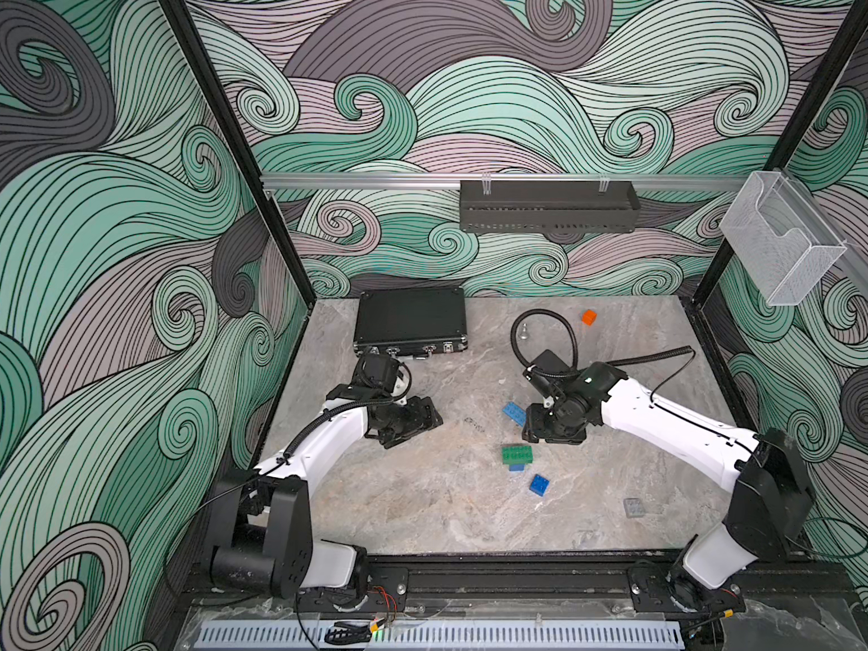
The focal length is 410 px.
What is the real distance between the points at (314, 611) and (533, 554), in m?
0.413
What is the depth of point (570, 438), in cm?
73.4
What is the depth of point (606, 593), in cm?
75.5
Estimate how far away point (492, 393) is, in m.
1.030
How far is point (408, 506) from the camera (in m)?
0.852
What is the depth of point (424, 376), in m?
1.063
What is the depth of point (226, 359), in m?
0.889
